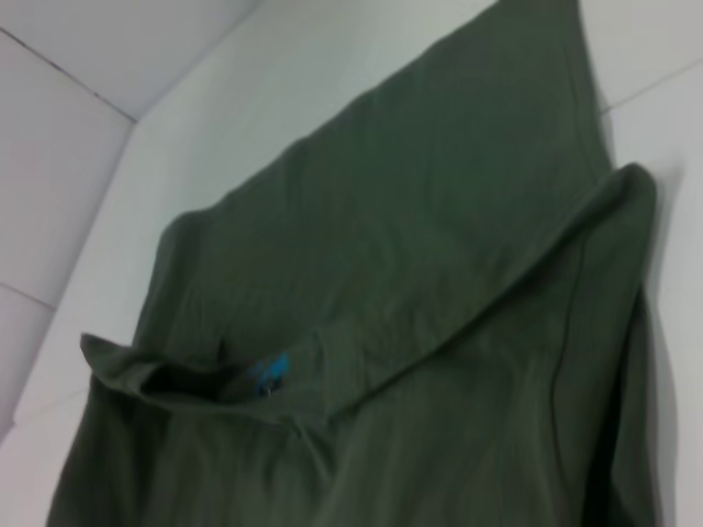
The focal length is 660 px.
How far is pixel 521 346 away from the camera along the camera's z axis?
1.030 ft

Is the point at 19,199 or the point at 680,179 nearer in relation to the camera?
the point at 680,179

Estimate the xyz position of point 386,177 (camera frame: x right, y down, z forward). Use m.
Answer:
(0.021, -0.066, 0.488)

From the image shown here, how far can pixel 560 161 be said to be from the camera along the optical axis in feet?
1.194

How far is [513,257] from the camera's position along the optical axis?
1.147 ft

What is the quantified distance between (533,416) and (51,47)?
106.7 centimetres

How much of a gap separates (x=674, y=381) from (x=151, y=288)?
1.832 feet

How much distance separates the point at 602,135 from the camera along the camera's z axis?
35.3 cm

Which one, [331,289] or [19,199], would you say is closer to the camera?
[331,289]

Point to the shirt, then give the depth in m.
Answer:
(417, 331), 0.369 m

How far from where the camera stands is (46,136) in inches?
42.25

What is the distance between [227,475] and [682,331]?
29.3cm

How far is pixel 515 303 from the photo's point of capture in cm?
33.0

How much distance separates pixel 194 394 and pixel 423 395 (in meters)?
0.217

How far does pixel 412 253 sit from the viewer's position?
1.366ft

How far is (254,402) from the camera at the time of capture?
17.94 inches

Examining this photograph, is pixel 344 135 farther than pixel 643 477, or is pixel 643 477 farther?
pixel 344 135

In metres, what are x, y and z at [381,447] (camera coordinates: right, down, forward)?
(0.012, 0.093, 0.345)
